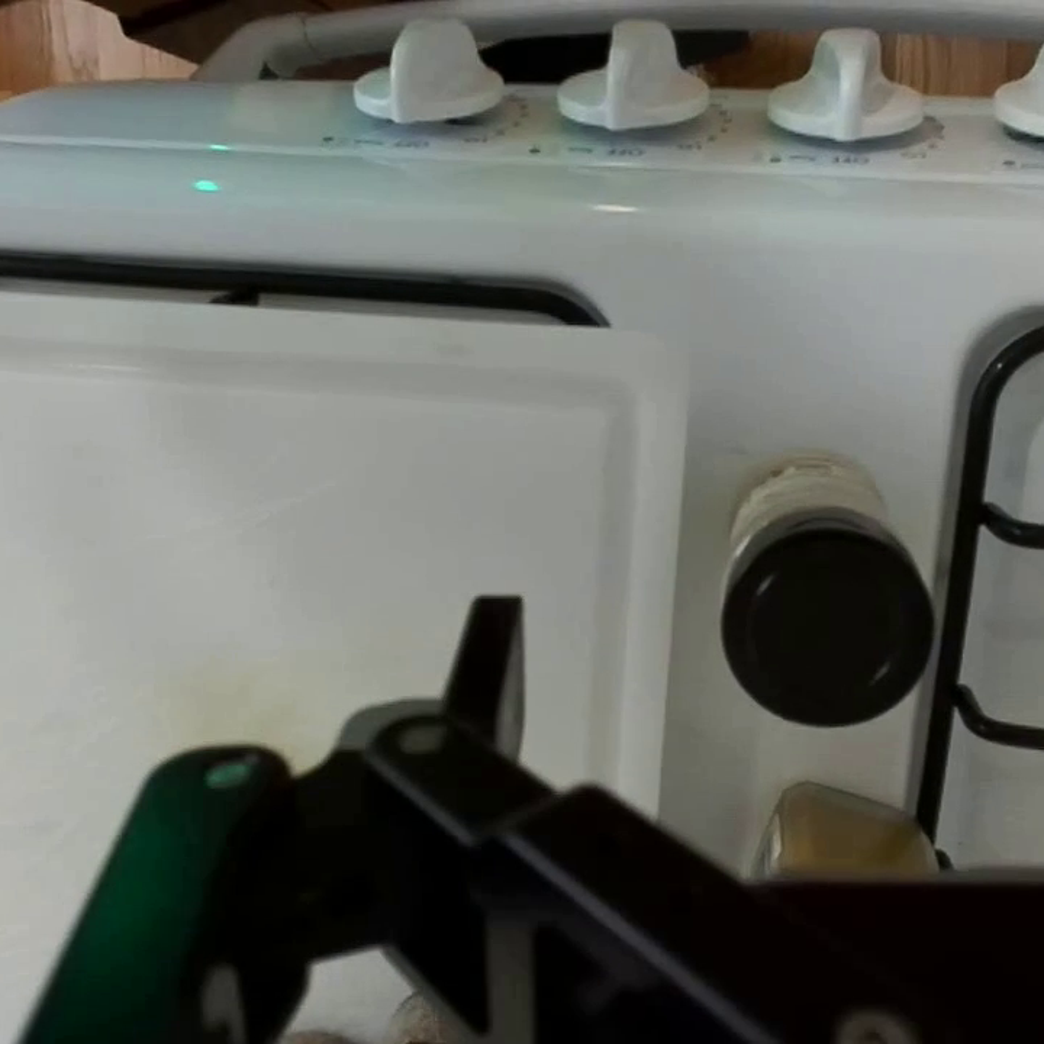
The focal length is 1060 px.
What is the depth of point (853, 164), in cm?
31.6
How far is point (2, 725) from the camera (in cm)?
33.3
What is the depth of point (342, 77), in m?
0.44
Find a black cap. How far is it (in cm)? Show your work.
Location: (825, 614)
Endpoints: (722, 620), (933, 620)
Span in the image = 933 − 722 = 211 px
Actual span ≈ 4.5 cm
Depth = focal length × actual span ÷ span in the image = 1060 × 4.5 ÷ 211 = 22.6 cm
